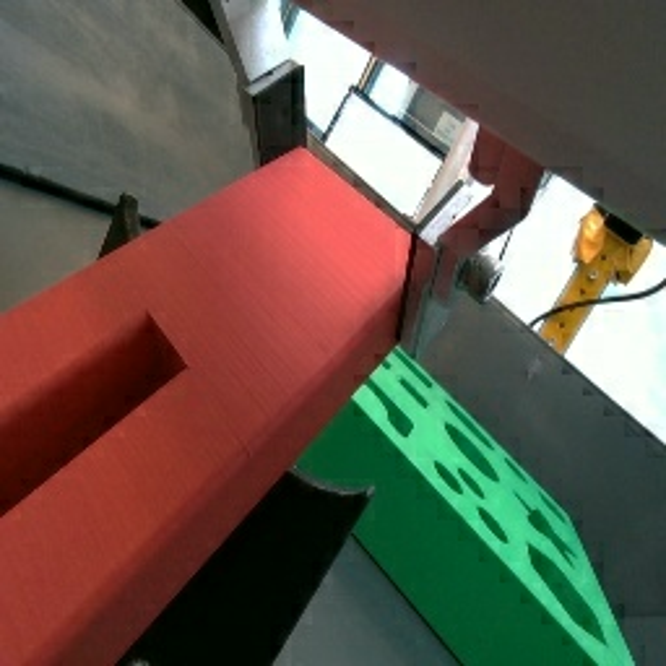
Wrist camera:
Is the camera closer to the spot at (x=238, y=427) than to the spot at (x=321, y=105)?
yes
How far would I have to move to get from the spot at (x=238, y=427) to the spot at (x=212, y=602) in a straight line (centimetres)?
5.3
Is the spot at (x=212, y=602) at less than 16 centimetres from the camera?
yes
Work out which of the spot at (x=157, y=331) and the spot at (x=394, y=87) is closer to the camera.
spot at (x=157, y=331)
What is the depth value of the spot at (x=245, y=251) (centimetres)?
12.7
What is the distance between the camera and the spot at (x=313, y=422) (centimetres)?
12.0
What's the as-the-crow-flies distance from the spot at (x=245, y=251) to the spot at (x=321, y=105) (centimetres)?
370.7
